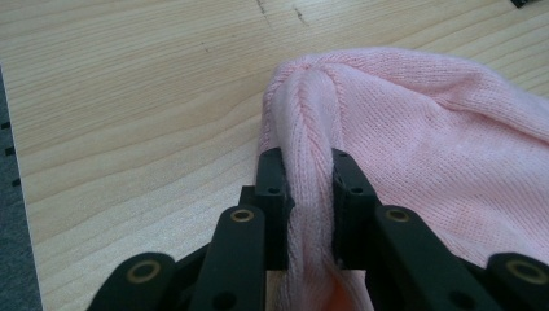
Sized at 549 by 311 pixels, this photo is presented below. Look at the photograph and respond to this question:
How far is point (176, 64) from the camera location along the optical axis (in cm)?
16.2

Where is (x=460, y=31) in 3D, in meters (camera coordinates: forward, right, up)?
(0.184, 0.122, 0.082)

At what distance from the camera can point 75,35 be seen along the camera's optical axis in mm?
164

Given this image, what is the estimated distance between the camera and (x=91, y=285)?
12.1cm

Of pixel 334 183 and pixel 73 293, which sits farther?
pixel 73 293

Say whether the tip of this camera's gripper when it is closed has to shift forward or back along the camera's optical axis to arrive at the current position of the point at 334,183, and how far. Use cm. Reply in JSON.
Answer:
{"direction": "back", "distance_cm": 2.7}

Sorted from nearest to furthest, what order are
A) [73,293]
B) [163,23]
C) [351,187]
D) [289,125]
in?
[351,187], [289,125], [73,293], [163,23]

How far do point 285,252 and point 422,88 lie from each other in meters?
0.104

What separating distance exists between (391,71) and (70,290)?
0.172m

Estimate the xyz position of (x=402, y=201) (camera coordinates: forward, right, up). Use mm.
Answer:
(126, 57, -21)

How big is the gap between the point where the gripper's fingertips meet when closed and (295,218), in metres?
0.030

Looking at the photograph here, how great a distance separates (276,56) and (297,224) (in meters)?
0.115

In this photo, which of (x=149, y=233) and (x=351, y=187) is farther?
(x=149, y=233)

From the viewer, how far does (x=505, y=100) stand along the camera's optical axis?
128mm

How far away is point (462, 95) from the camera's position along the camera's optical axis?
13.2 centimetres

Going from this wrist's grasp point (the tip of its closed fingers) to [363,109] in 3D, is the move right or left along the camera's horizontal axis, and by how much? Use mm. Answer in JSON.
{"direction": "right", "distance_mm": 30}

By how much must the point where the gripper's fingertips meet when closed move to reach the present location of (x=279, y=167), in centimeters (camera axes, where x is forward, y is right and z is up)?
(-2.2, -0.8, 0.3)

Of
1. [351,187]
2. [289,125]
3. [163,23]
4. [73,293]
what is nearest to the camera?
[351,187]

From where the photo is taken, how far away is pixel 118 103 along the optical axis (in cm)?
15.1

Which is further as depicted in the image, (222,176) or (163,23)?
(163,23)

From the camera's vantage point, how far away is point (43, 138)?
0.465ft

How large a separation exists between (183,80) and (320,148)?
101 millimetres

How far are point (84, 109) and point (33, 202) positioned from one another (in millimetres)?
51

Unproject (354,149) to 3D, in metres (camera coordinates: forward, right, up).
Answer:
(0.127, 0.036, 0.003)

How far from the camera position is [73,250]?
0.125 meters

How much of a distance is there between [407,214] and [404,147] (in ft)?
0.221

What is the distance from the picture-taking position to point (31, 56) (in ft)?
0.518
